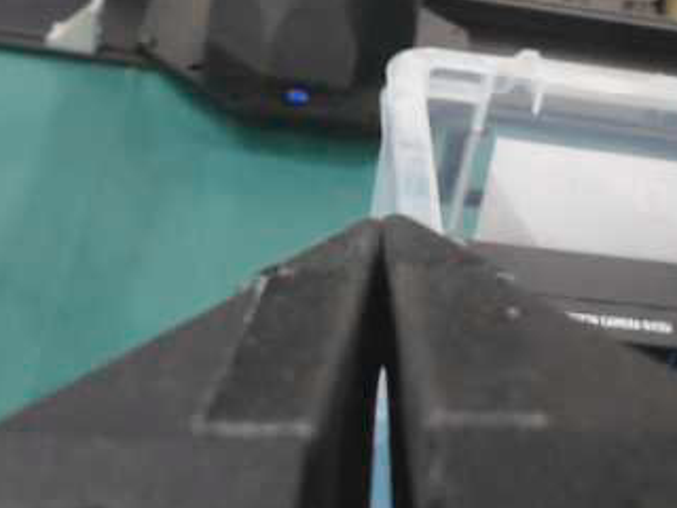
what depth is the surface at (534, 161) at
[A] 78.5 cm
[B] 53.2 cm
B
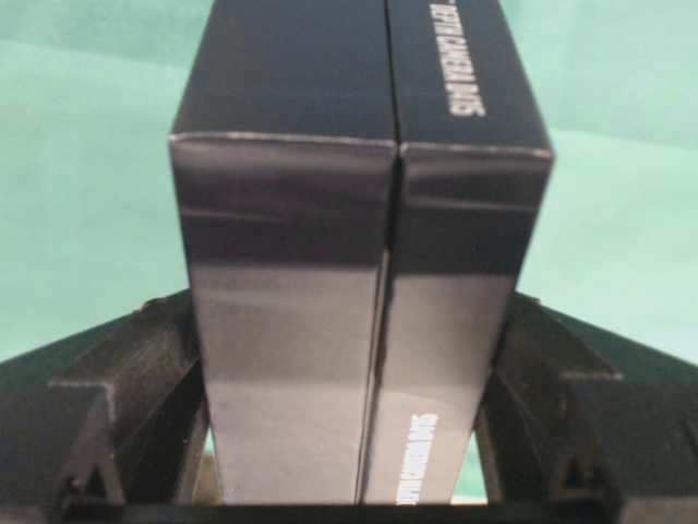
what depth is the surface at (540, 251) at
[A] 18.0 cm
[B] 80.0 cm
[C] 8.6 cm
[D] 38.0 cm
D
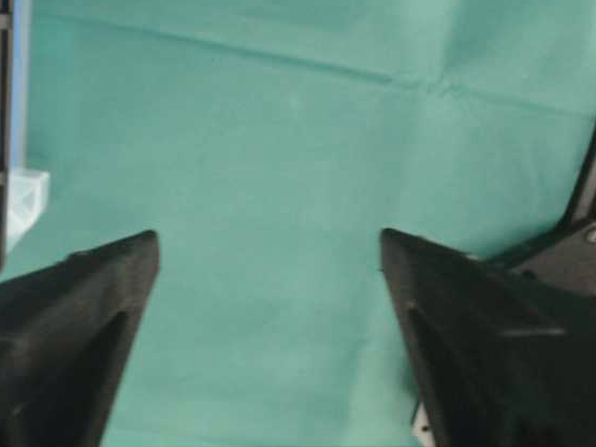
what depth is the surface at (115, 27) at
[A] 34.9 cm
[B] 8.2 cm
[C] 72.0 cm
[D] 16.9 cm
A
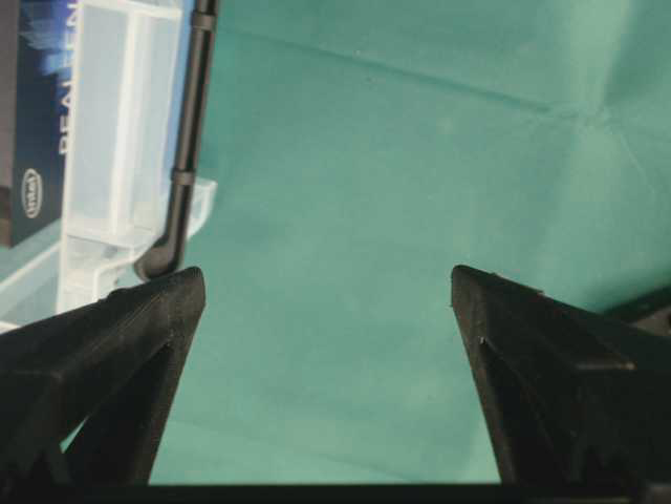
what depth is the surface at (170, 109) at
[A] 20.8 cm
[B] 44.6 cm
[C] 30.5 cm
A
